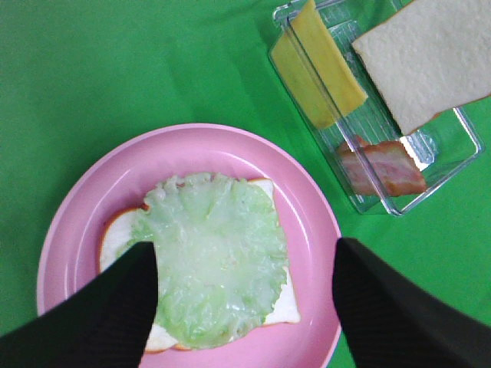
In which direction and by how much should the end effector translate sideways to align with the bread at pixel column 425, row 57?
Answer:
16.5 cm right.
How far away does the bacon at pixel column 394, row 166 sit from the point where this was shot?
Answer:
Around 27.7 cm.
Guess how far the bread at pixel column 425, row 57 is from the lens.
Answer:
Around 33.9 cm.
Determine the vertical component, in the gripper camera image, of the bread at pixel column 425, row 57's offset from the gripper's pointing line.
Answer:
4.3 cm up.
How far is the bacon at pixel column 394, row 166 laterally from where the fingertips are?
Answer:
11.2 cm right.
